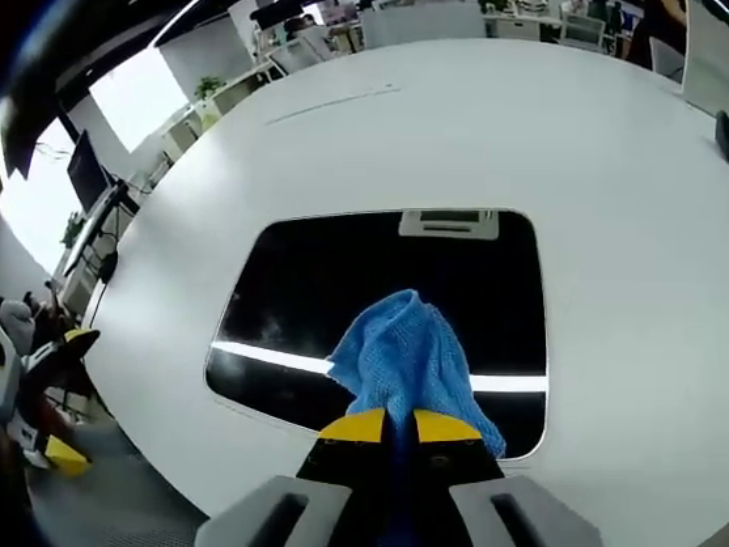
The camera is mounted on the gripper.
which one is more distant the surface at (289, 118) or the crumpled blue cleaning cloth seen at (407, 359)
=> The surface at (289, 118).
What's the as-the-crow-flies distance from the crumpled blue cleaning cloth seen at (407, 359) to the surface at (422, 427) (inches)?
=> 1.3 inches.
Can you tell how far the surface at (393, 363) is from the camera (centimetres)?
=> 11.0 centimetres.
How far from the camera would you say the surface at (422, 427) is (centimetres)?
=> 8.5 centimetres.
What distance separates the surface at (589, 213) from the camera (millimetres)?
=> 160 millimetres.
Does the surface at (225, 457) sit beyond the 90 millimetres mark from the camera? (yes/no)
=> Yes.
